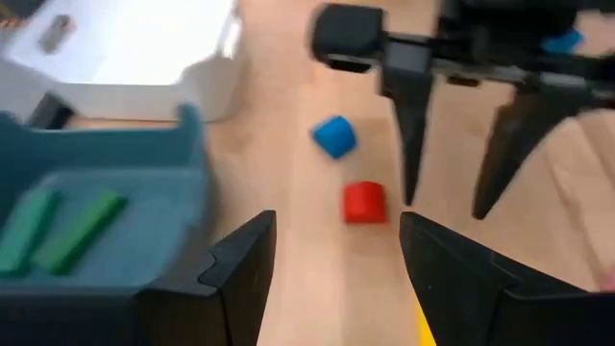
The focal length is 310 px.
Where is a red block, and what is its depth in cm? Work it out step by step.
Location: (363, 193)
Opposite edges: (343, 203), (385, 201)
Apparent size = sqrt((385 - 343)**2 + (203 - 201)**2) = 42 px
Actual size ~ 3.5 cm
Distance from the camera = focal length * actual size / apparent size = 310 * 3.5 / 42 = 25.8 cm
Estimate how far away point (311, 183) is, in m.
0.285
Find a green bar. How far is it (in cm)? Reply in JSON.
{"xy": [64, 248], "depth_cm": 24.6}
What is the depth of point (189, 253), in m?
0.217
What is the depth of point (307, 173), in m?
0.291
